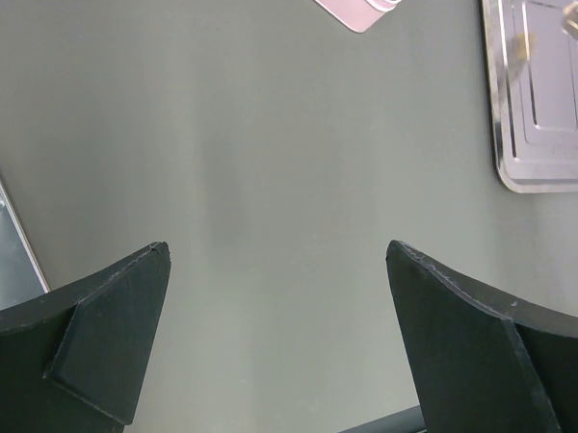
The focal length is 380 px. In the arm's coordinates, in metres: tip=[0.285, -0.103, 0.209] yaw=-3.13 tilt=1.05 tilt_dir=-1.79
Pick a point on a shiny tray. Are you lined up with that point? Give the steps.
Shiny tray: at (1, 271)
Spot straight below the gripper: (200, 252)
Offset right in the image ≈ -0.145 m
Offset up in the image ≈ -0.013 m
Image right, in the arm's axes = (cos(yaw), sin(yaw)) = (cos(-3.13), sin(-3.13)) = (-1.000, -0.012)
Image up, in the arm's axes = (-sin(yaw), cos(yaw)) = (0.012, -1.000)
Move = offset right · image right + offset up · image up = -0.145 · (-1.000, -0.012) + (-0.013) · (0.012, -1.000) = (0.145, 0.015) m
New position = tip + move = (0.285, -0.103) + (0.145, 0.015) = (0.430, -0.088) m
Length of the move = √(0.145² + 0.015²) = 0.146 m
Lined up (within 0.02 m)? 0.146 ≥ 0.02, so no
